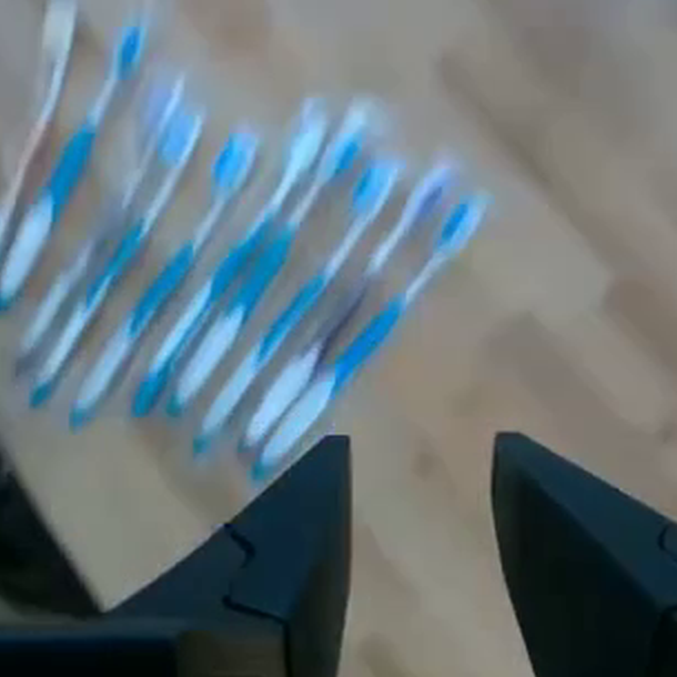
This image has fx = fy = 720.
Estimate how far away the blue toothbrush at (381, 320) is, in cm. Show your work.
Physical span ≈ 18.9 cm
Endpoints: (254, 475), (484, 196)
Span in the image = sqrt((484 - 254)^2 + (475 - 196)^2) = 362 px
Distance from the camera = focal length * physical span / span in the image = 720 * 18.9 / 362 = 37.6 cm
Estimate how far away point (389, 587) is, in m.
0.364
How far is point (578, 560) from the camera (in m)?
0.076
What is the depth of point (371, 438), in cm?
37.2
